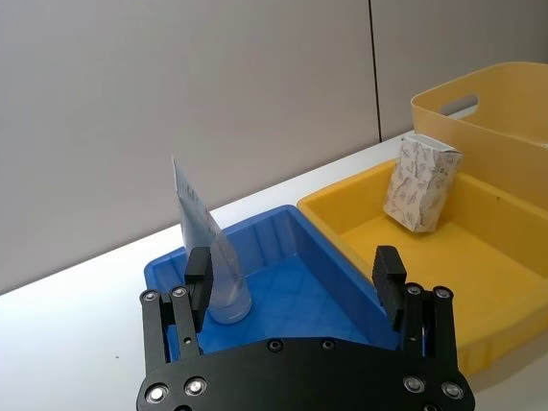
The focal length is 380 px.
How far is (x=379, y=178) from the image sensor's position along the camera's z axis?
446mm

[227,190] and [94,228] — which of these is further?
[227,190]

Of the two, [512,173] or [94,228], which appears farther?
[94,228]

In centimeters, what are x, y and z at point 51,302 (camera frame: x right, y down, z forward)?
(-26.5, 11.5, 44.8)

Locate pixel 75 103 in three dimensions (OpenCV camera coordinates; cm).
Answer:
(-21.8, -11.2, 41.6)

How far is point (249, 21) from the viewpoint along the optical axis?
45.5 cm

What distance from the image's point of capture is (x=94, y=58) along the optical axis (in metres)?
0.405

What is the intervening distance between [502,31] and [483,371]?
1.992 feet

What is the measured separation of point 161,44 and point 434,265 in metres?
0.379

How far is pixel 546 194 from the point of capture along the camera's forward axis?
326mm

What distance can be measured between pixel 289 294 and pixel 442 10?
1.618ft

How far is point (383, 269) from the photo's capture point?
0.167 m

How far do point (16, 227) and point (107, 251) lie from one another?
4.31 inches

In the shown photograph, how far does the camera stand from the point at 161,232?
53.1cm

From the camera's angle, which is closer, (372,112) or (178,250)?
(178,250)

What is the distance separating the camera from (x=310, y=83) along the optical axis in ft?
1.737

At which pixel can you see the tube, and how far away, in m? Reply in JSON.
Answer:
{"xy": [227, 291], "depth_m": 0.315}

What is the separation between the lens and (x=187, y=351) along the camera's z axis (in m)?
0.133
